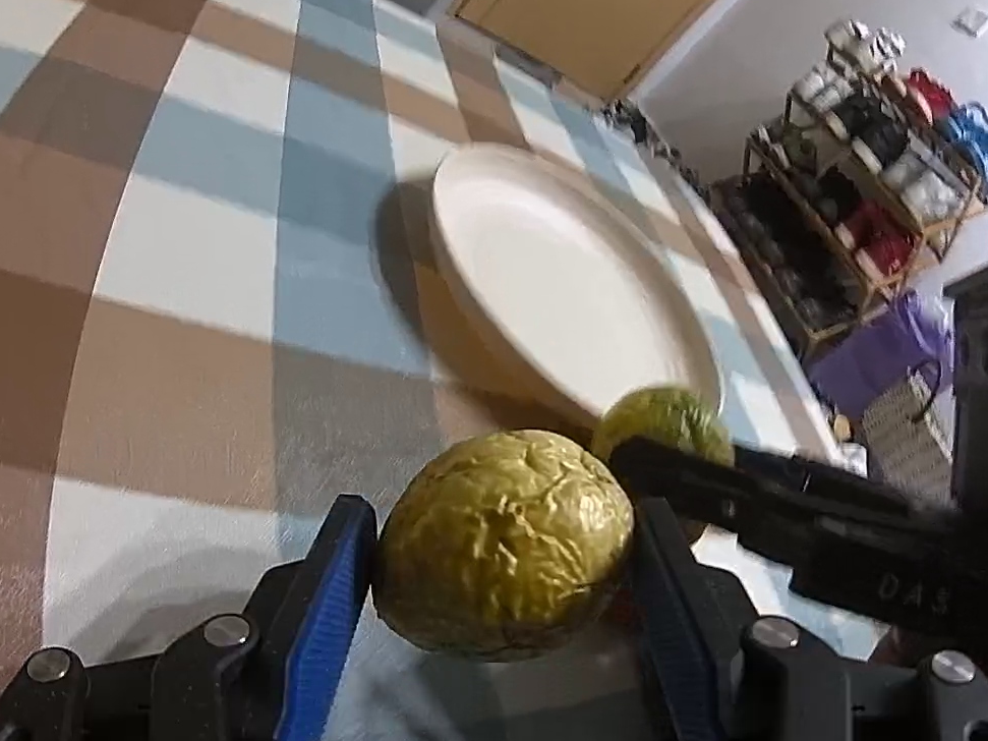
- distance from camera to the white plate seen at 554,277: 13.3 inches.
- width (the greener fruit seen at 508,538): 1.6 inches.
